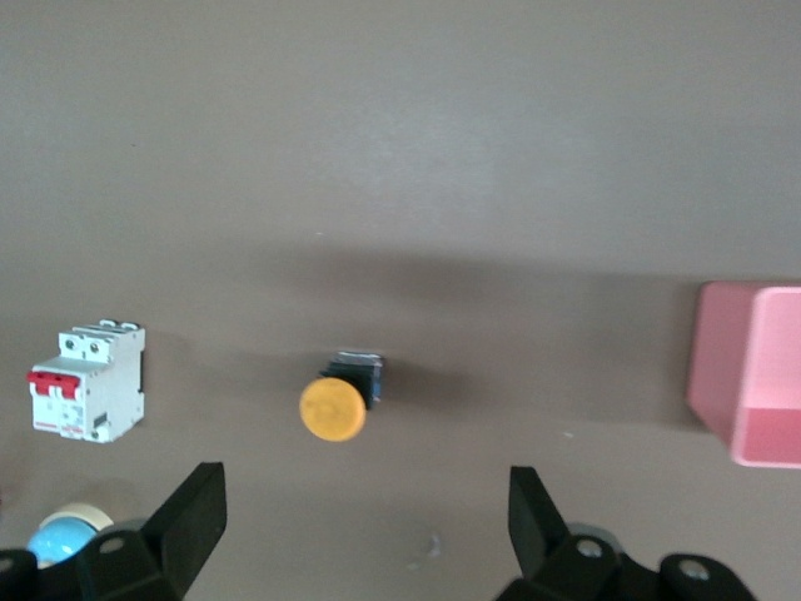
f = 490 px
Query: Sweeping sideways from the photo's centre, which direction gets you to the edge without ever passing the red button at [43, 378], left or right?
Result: Right
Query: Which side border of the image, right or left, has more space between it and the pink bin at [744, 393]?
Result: Left
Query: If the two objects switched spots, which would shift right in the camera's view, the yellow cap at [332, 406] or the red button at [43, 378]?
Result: The red button
